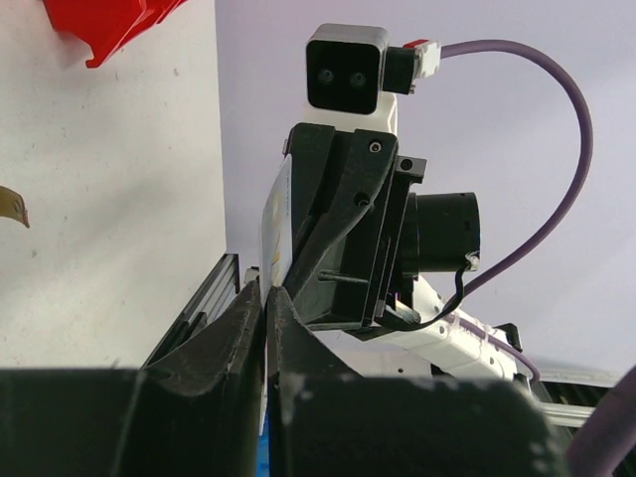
- How far off is the surface at (82, 32) from whoever took this picture?
A: 6.2 inches B: 11.9 inches
- B
- What's farther from the viewpoint: the surface at (621, 88) or the surface at (381, 254)?
A: the surface at (621, 88) B: the surface at (381, 254)
- A
- Give an estimate of the distance between the surface at (381, 254) and the surface at (310, 50).
A: 19.2 inches B: 39.1 inches C: 4.6 inches D: 9.4 inches
- C
- Does the surface at (159, 85) or the surface at (2, 59) sit farther from the camera?
A: the surface at (2, 59) B: the surface at (159, 85)
- B
